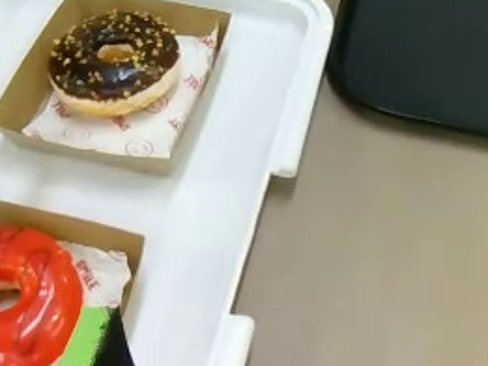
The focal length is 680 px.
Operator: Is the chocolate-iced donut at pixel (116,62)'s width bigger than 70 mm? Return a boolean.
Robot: True
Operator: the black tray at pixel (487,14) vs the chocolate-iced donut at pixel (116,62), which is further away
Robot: Looks like the black tray.
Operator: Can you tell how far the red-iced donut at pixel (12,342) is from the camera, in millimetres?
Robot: It's about 318 mm away.
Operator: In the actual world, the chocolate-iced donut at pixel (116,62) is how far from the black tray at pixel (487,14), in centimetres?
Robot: Looks like 31.1 cm.
